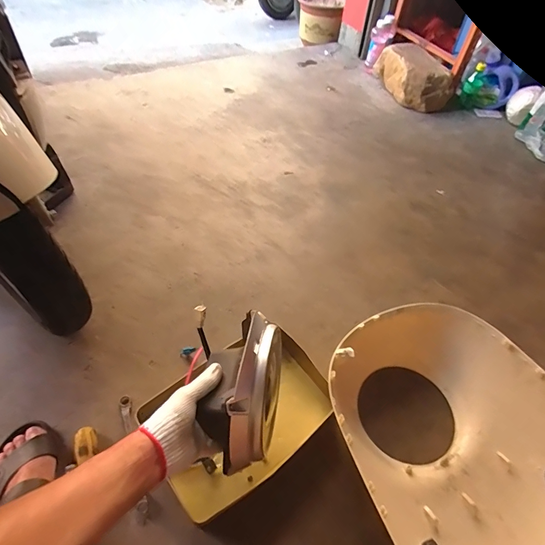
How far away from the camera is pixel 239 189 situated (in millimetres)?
1088

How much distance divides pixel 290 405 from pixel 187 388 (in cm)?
28.8

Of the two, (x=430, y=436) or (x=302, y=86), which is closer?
(x=430, y=436)

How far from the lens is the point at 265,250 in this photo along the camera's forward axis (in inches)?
37.16

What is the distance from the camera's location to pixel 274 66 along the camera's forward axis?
1730mm

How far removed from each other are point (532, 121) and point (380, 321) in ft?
3.885

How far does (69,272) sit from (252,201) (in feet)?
1.910

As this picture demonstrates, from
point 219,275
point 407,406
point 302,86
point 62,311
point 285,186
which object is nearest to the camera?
point 62,311

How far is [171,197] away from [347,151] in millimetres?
633

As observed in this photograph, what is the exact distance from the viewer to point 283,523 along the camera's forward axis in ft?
1.866

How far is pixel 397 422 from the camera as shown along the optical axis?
0.681 m

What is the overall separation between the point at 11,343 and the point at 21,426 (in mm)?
190

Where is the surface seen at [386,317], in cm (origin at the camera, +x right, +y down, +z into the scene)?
(21.7, 8.5, 69.4)

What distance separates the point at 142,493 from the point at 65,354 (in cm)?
44.9

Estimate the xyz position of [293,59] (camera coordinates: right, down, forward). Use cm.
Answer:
(10.1, -105.2, 179.8)

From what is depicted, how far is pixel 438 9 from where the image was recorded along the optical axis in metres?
1.687

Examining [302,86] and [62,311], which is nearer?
[62,311]

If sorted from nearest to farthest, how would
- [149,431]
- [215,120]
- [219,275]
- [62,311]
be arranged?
[149,431], [62,311], [219,275], [215,120]

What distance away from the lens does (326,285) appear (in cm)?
88.1

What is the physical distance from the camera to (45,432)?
2.046 ft

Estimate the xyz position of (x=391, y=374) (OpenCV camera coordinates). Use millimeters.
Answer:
(239, 206, 737)

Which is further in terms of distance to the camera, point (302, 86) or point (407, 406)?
point (302, 86)

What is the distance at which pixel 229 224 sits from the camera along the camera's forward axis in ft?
3.297
